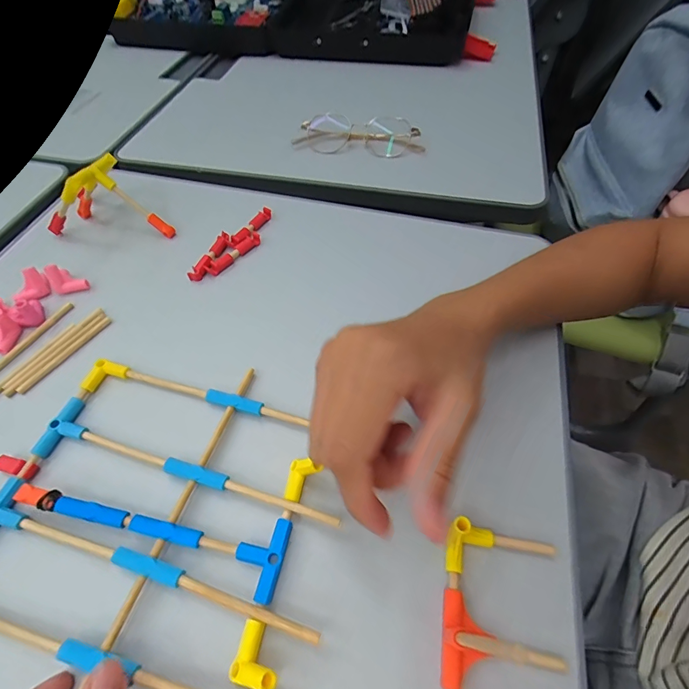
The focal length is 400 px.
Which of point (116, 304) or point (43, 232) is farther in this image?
point (43, 232)

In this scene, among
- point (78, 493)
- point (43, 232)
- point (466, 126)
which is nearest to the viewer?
point (78, 493)

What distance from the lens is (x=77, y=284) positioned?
0.33 metres

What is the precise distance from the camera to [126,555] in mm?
217

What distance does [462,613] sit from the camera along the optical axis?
0.20 metres

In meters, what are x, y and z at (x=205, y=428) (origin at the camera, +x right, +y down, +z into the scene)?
(-0.095, 0.057, 0.270)

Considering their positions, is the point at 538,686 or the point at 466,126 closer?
the point at 538,686

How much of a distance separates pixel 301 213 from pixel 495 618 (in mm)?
355

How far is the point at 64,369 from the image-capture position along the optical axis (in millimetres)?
296

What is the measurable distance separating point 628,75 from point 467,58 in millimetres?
226

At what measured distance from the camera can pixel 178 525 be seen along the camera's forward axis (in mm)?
224

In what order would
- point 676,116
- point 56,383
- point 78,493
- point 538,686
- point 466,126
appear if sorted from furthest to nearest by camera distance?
point 466,126
point 676,116
point 56,383
point 78,493
point 538,686

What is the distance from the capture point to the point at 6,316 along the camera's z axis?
11.99 inches

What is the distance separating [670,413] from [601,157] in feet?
2.12

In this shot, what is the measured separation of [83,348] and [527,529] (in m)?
0.33

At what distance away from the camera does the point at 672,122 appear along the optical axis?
50.9cm

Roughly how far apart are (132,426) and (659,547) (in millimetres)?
437

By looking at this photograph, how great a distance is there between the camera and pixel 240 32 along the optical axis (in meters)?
0.60

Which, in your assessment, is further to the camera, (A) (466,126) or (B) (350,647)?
(A) (466,126)

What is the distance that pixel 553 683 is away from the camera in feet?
0.63

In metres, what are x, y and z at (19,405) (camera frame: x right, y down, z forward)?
(-0.229, 0.043, 0.280)

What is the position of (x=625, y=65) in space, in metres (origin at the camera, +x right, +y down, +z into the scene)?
(0.407, -0.404, 0.574)

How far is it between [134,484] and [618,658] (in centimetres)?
38.1
